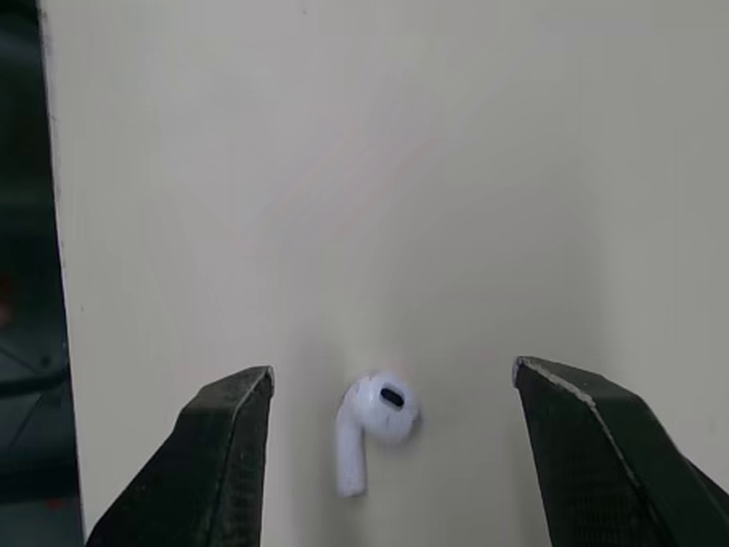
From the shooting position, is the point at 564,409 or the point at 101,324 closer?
the point at 564,409

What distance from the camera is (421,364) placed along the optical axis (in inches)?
5.16

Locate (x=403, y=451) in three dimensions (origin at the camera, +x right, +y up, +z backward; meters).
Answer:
(0.008, -0.037, -0.129)

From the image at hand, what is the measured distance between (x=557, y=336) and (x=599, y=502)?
0.065 meters

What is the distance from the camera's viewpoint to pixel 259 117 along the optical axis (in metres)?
0.138

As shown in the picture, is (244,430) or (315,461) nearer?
(244,430)

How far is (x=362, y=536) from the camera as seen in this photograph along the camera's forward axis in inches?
5.03

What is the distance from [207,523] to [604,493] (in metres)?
0.043

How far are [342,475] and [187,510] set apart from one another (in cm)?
7.1

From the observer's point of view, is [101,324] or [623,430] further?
[101,324]

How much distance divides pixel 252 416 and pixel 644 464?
0.159 ft

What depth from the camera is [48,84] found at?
0.140m

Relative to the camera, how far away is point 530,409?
10.0 centimetres

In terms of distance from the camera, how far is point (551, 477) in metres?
0.086

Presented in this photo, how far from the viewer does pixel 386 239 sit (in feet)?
0.443

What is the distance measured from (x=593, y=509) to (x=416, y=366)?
62 mm

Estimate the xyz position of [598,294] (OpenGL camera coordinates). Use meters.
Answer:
(0.050, -0.005, -0.135)

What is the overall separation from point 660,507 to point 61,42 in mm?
146

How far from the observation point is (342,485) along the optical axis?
128 mm

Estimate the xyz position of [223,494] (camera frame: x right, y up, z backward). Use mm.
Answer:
(-15, -24, -65)

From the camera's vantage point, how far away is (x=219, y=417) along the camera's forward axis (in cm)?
7.5
